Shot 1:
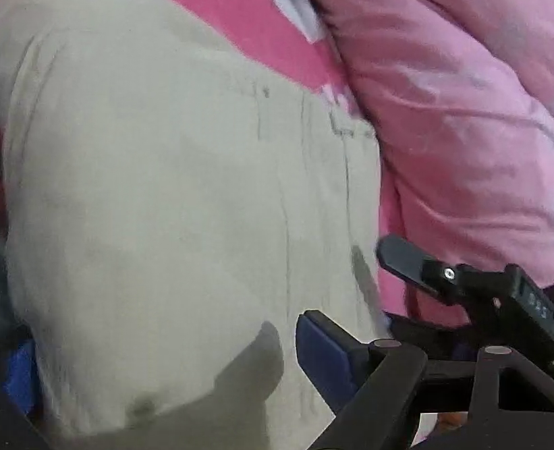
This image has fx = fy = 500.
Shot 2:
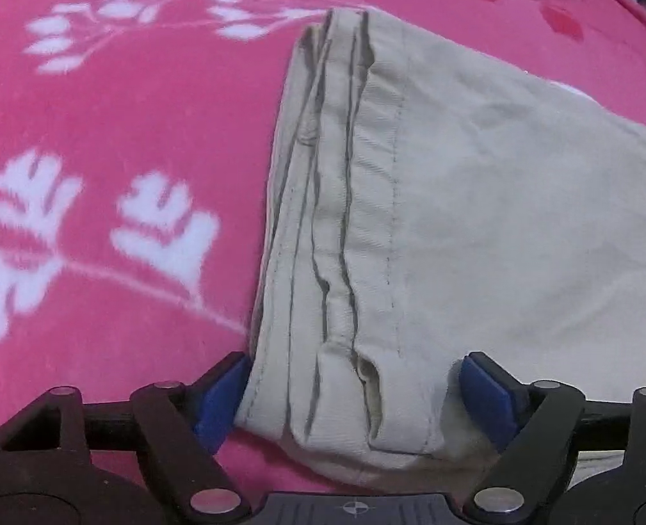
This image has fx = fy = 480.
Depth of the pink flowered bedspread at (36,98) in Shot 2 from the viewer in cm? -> Around 16.2 cm.
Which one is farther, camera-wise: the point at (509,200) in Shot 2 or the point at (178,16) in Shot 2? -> the point at (178,16) in Shot 2
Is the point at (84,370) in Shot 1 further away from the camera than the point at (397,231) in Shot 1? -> no
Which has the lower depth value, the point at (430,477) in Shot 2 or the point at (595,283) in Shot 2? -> The point at (430,477) in Shot 2 is closer.
